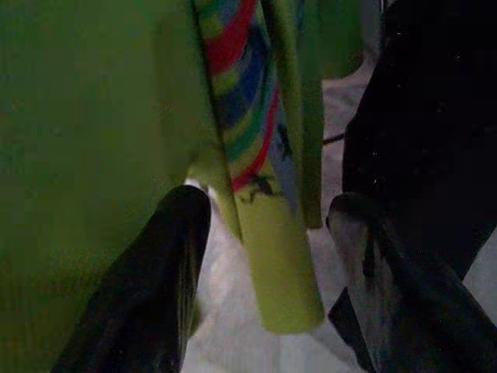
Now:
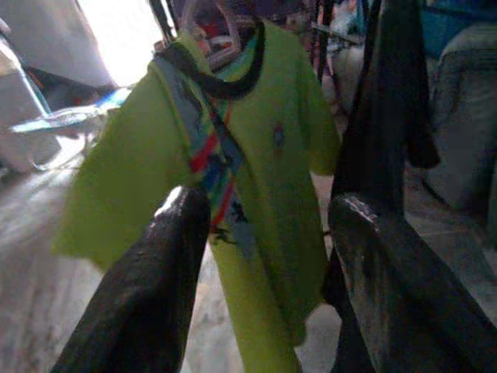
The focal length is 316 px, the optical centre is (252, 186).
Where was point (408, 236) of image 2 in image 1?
on the gripper
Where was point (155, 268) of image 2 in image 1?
on the gripper
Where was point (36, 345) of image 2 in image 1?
out of view
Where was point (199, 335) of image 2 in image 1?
hidden
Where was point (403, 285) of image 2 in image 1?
on the gripper
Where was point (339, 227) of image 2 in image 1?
on the gripper
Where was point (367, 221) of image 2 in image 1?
on the gripper
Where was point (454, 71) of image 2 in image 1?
out of view
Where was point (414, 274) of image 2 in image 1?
on the gripper
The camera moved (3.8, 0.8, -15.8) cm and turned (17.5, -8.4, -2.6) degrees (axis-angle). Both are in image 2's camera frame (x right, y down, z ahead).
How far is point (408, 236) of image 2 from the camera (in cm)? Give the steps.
Match in image 1: it moves with the camera, so can't triangulate
Depth ≈ 7.0 cm
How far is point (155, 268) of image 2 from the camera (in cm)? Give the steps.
Match in image 1: it moves with the camera, so can't triangulate
Depth ≈ 6.2 cm
